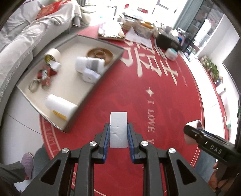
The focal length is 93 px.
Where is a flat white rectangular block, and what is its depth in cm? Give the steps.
Position in the image: (118, 128)
Edge pixels: (118, 111), (118, 148)
Apparent size = 148 − 111 = 37 px
Real size ≈ 4.9 cm
Depth = focal length × real size ÷ apparent size = 93 × 4.9 ÷ 37 = 12.3 cm
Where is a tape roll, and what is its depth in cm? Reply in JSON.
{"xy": [52, 54], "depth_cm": 18.2}
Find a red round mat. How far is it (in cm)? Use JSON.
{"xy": [150, 84], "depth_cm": 26.6}
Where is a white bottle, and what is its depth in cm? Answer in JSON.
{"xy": [60, 106], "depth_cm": 14.1}
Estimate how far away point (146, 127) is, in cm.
20.1
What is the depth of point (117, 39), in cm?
34.1
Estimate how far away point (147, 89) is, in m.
0.253
